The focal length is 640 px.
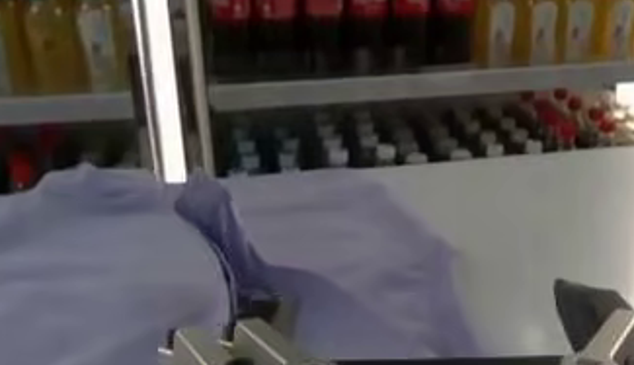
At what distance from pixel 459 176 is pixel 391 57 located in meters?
0.585

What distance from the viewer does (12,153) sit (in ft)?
3.641

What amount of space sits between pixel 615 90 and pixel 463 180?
111.8 cm

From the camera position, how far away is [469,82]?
103.6 cm

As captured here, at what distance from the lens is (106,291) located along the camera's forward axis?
374mm

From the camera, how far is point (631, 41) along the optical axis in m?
1.061

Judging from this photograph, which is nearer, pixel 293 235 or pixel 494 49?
pixel 293 235

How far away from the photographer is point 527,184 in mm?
481

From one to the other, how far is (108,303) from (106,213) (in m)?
0.110

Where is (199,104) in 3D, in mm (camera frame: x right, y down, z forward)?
(-165, -113, 957)

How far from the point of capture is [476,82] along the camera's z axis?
1.037 m

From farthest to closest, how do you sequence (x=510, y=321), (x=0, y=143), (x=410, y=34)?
(x=0, y=143) > (x=410, y=34) > (x=510, y=321)

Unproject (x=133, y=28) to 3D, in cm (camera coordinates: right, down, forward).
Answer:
(-23.3, -20.0, 86.5)

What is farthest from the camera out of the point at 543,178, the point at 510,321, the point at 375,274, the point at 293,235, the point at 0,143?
the point at 0,143

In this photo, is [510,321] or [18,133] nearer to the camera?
[510,321]

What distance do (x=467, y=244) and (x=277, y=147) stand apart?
831 millimetres

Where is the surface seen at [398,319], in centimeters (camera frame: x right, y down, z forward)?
(4.4, 7.2, 33.6)

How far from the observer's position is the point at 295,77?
1028 millimetres

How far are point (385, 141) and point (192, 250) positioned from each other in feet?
2.706

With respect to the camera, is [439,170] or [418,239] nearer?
[418,239]

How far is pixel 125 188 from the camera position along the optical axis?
1.578ft

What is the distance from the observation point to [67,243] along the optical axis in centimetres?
42.7
